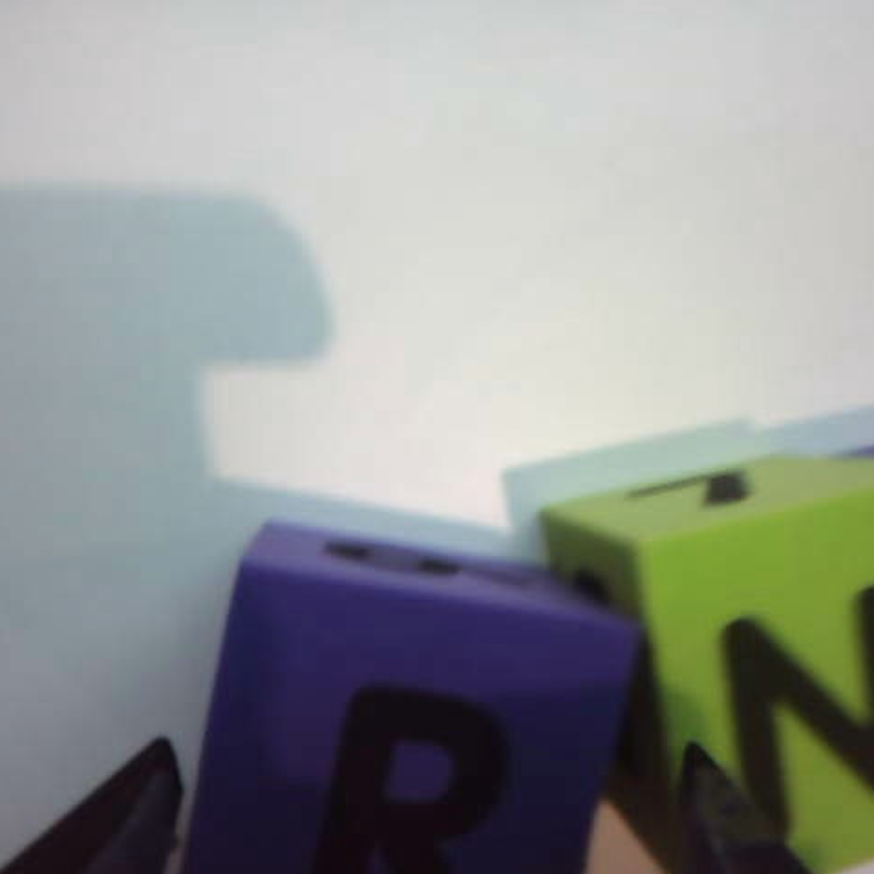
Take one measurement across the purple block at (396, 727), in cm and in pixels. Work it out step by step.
True size ≈ 4.8 cm
Edges: (212, 696), (608, 764)
Apparent size = √((608 − 212)² + (764 − 696)²) = 402 px
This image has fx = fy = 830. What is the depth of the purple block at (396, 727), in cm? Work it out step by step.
Depth = focal length × true size ÷ apparent size = 830 × 4.8 ÷ 402 = 9.9 cm
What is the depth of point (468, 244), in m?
0.15
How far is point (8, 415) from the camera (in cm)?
13.3
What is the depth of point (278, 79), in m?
0.14
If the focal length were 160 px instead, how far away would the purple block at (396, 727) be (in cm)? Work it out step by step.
Depth = focal length × true size ÷ apparent size = 160 × 4.8 ÷ 402 = 1.9 cm
